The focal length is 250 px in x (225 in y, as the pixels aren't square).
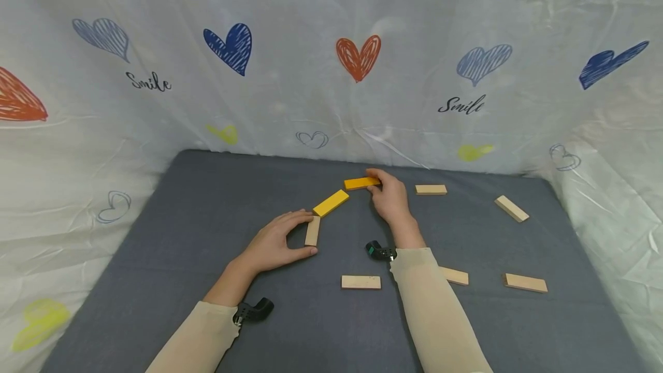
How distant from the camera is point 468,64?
1.285 ft

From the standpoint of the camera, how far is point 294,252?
1.547 feet

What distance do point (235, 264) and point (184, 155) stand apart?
39.9cm

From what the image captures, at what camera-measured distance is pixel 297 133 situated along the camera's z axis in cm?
58.7

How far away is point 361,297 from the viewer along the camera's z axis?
0.467 m

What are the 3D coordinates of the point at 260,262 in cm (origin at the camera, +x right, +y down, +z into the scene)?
(-13.6, 15.6, 45.2)

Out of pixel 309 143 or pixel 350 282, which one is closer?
pixel 350 282

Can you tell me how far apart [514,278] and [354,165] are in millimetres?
449

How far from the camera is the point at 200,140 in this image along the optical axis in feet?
2.071

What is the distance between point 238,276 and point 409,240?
327 mm

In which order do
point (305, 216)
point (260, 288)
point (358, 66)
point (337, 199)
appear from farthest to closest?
point (337, 199) → point (305, 216) → point (260, 288) → point (358, 66)

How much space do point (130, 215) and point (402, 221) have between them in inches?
23.17

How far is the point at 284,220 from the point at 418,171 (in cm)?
37.6

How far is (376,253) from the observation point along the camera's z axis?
19.81 inches

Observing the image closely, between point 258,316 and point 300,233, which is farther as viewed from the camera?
point 300,233

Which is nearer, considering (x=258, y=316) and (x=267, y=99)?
(x=258, y=316)

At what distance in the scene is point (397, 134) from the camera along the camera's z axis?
55.7cm

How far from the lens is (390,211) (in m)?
0.513

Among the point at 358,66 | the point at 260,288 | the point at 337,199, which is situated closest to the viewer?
the point at 358,66

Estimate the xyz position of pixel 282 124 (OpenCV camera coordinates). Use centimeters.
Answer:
(-11.8, -15.6, 55.9)

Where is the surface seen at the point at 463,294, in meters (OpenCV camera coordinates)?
(0.250, 0.233, 0.477)

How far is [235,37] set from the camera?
1.209 ft

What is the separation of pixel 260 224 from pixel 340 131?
29.5 centimetres
